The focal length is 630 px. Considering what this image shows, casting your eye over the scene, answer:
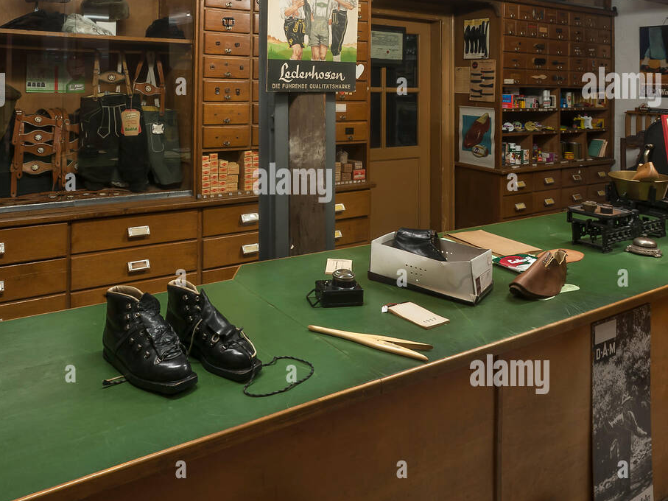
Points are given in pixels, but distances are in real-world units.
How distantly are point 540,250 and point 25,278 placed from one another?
2.62 meters

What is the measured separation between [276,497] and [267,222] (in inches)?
55.1

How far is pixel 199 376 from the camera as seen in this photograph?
143 centimetres

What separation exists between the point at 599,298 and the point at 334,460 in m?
1.00

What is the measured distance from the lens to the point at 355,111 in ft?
15.2

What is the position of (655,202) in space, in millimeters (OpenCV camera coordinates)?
(1370, -210, 2797)

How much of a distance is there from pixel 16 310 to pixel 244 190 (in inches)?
62.2

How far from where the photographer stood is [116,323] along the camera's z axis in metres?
1.42

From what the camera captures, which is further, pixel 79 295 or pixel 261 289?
pixel 79 295

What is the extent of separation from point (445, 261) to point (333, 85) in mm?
945

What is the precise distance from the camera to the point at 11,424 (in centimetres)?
118

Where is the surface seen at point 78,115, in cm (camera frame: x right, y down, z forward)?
(-161, -85, 384)

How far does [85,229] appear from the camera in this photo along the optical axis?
354 cm

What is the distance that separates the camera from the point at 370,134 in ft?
17.8

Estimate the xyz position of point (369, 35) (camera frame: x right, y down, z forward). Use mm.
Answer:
(260, -1590, 4630)

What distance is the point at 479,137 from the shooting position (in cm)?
579

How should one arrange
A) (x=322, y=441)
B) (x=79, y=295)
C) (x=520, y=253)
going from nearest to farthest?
(x=322, y=441) → (x=520, y=253) → (x=79, y=295)

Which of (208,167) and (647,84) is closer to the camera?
(208,167)

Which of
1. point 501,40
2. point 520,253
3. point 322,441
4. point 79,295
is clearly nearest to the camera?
point 322,441

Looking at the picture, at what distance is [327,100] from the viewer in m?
2.57

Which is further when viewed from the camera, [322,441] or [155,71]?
[155,71]

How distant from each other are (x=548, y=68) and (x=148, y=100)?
3.85m

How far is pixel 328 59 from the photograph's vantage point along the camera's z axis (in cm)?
245
